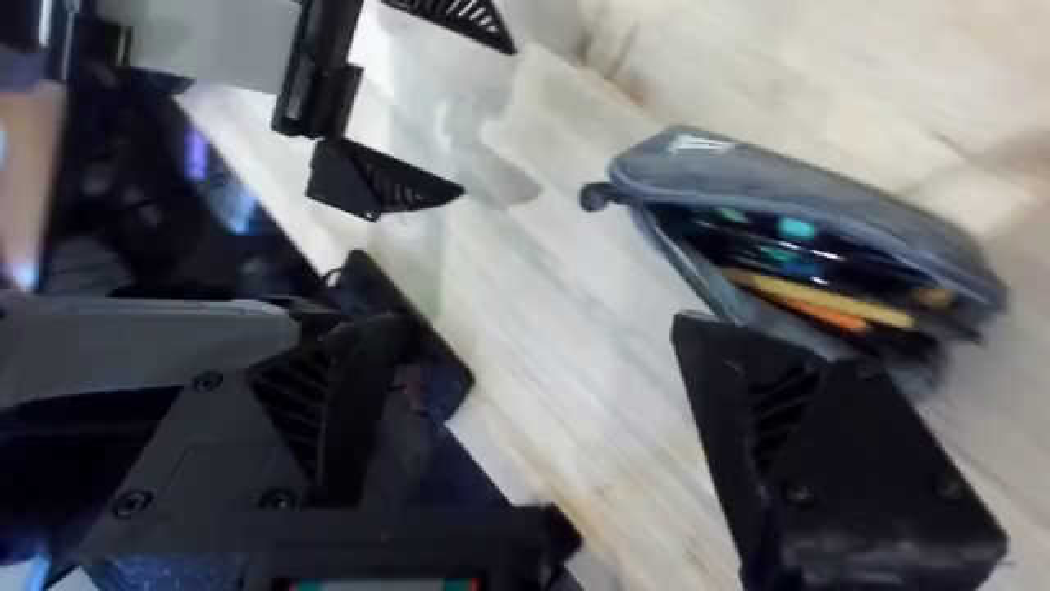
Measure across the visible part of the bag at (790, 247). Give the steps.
True size ≈ 22.1 cm
Endpoints: (597, 182), (992, 316)
Size in the image = √((992 − 597)² + (316 − 182)²) = 417 px
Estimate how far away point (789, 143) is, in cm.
39.2
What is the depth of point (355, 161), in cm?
40.1
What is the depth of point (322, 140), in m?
0.400
